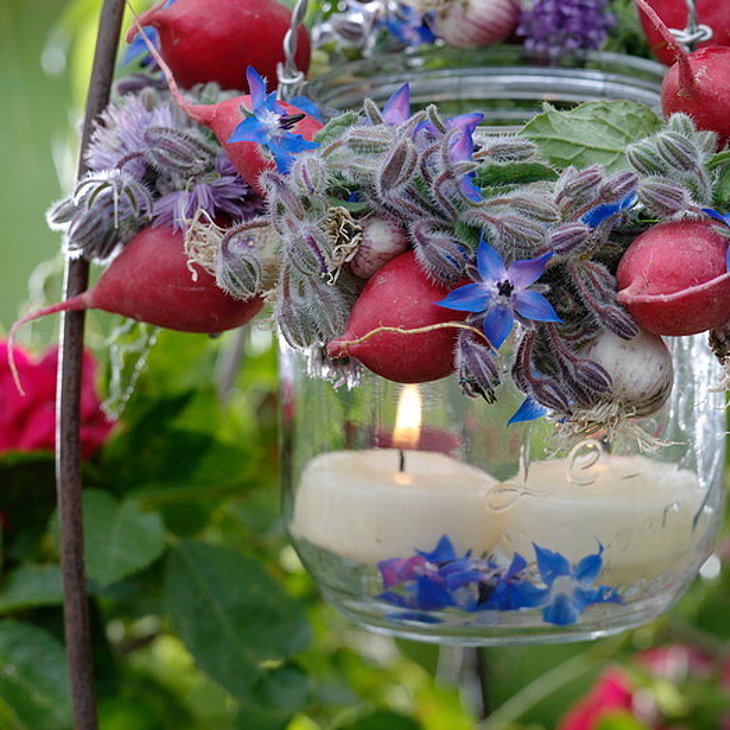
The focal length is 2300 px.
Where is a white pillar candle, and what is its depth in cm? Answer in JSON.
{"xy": [602, 513], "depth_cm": 54.9}
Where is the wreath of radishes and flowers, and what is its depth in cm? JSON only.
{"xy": [552, 188], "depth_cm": 49.0}
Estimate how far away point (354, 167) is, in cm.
49.3
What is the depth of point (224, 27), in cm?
55.9
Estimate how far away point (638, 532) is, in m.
0.56
